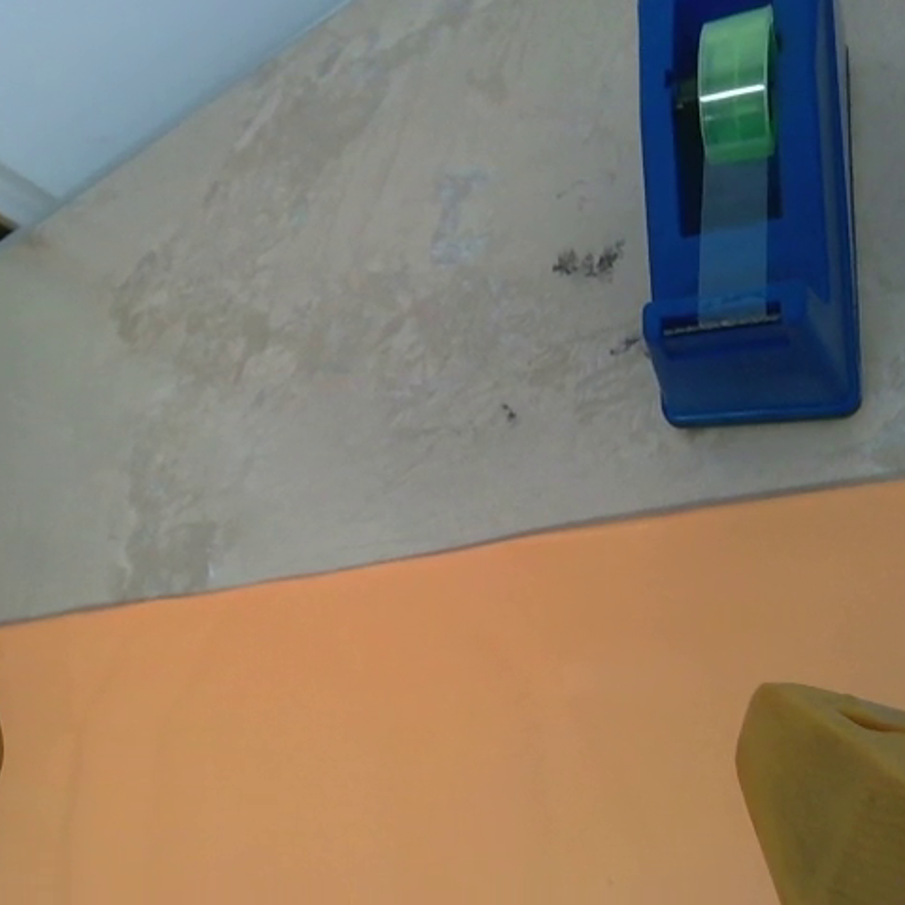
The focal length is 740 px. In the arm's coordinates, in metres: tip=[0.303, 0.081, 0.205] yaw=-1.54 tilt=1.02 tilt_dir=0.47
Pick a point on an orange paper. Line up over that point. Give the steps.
Orange paper: pixel (500, 721)
Going straight down, the gripper lands at: (708, 751)
Offset right in the image ≈ -0.073 m
Offset up in the image ≈ 0.011 m
Image right, in the arm's axes = (cos(yaw), sin(yaw)) = (cos(-1.54), sin(-1.54)) = (0.031, -1.000)
Image up, in the arm's axes = (-sin(yaw), cos(yaw)) = (1.000, 0.031)
Move = offset right × image right + offset up × image up = -0.073 × (0.031, -1.000) + 0.011 × (1.000, 0.031) = (0.009, 0.073) m
Target = tip + move = (0.303, 0.081) + (0.009, 0.073) = (0.312, 0.154) m
Length of the move = √(0.009² + 0.073²) = 0.074 m
Lined up to begin with (within 0.02 m)? 0.074 ≥ 0.02, so no
